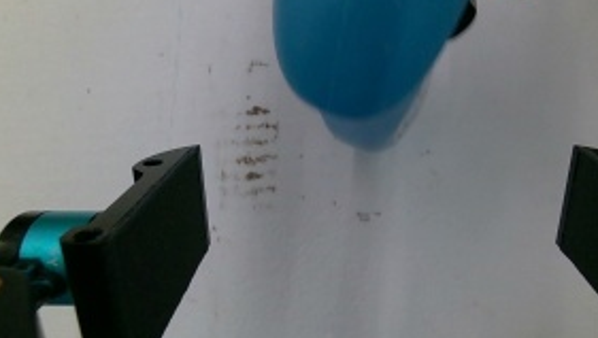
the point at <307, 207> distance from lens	0.314 metres
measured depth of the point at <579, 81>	0.285 metres
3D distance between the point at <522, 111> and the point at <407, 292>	0.141 metres
